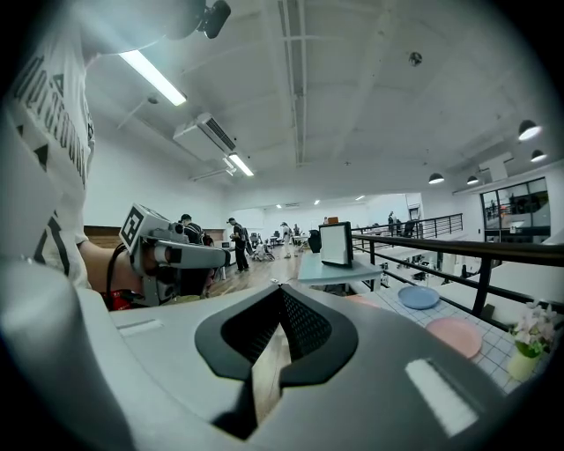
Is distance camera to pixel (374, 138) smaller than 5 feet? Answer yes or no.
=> No
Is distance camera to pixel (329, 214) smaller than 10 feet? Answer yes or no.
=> No
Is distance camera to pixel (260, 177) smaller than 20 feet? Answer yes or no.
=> Yes
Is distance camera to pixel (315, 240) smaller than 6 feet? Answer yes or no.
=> No
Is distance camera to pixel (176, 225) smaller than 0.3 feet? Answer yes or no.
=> No
